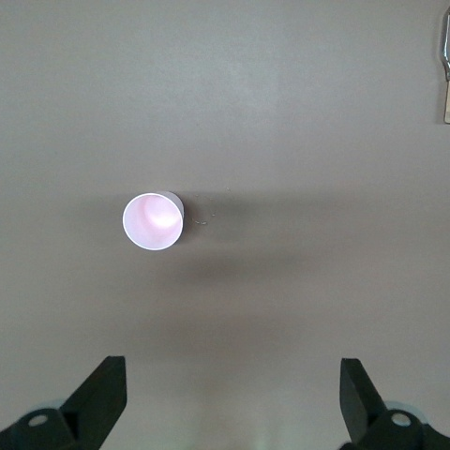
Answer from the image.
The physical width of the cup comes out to 8.7 centimeters.
